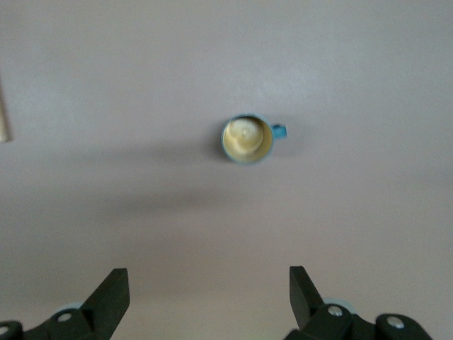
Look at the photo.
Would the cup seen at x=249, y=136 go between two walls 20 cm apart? yes
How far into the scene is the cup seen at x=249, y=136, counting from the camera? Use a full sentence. The cup seen at x=249, y=136 has a depth from the camera of 52.9 cm.
